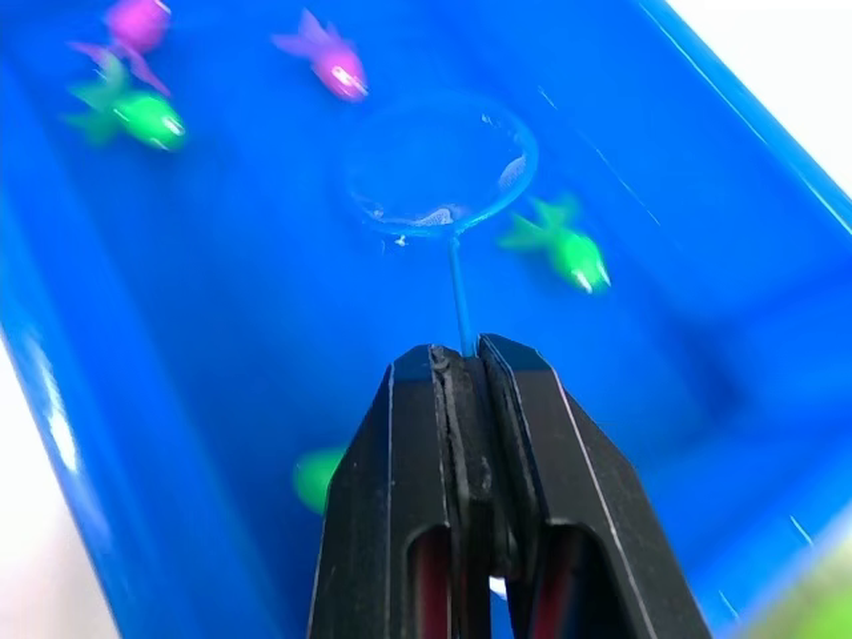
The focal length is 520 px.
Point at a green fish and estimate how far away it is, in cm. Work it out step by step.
Position in the image: (143, 113)
Edge pixels: (105, 143), (149, 91)
Size in pixels = √((149 − 105)² + (143 − 91)²) = 68 px
True size ≈ 2.3 cm
Depth = focal length × true size ÷ size in pixels = 520 × 2.3 ÷ 68 = 17.6 cm
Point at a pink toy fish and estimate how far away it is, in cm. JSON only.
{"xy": [333, 56], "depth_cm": 19.3}
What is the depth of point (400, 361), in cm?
7.9
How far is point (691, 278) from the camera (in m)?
0.181
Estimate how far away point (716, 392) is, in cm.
17.4
